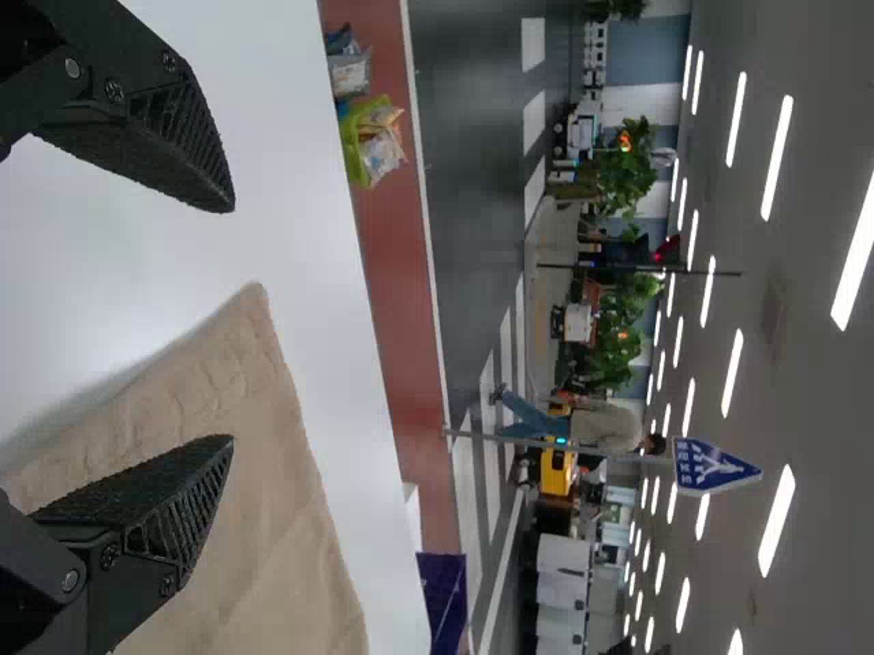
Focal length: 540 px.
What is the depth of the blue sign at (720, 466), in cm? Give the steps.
Real size ≈ 47.8 cm
Edge pixels: (675, 466), (757, 466)
Apparent size = 757 - 675 = 82 px
Depth = focal length * real size / apparent size = 540 * 47.8 / 82 = 314.8 cm
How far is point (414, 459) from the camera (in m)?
3.38
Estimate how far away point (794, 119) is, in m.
5.18
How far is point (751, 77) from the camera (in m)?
6.80
